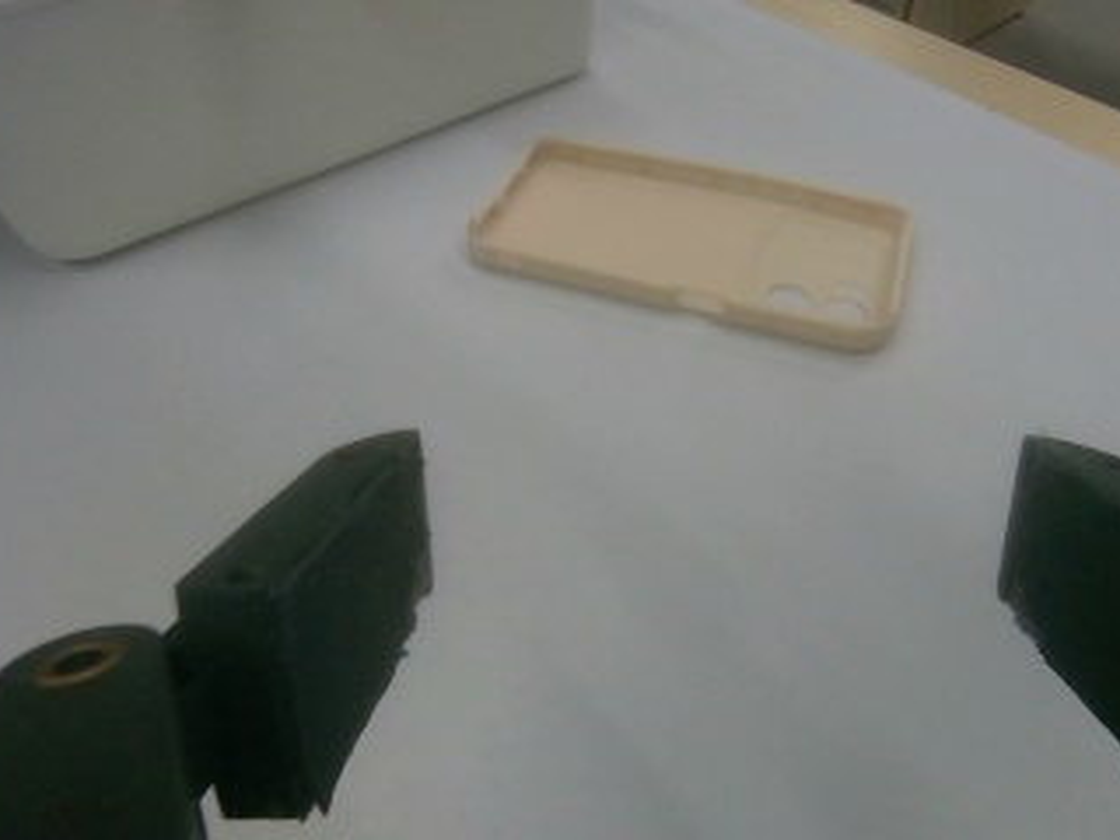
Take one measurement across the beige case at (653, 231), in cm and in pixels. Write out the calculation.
True size ≈ 16.2 cm
Edge pixels: (493, 198), (904, 285)
Apparent size = √((904 - 493)² + (285 - 198)²) = 420 px
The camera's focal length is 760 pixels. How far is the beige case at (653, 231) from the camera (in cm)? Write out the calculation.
Distance from the camera = focal length · true size / apparent size = 760 · 16.2 / 420 = 29.3 cm
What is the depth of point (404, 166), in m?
0.33
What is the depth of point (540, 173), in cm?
32.1
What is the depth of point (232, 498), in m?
0.22
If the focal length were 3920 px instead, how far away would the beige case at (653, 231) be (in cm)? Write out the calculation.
Distance from the camera = focal length · true size / apparent size = 3920 · 16.2 / 420 = 151.2 cm
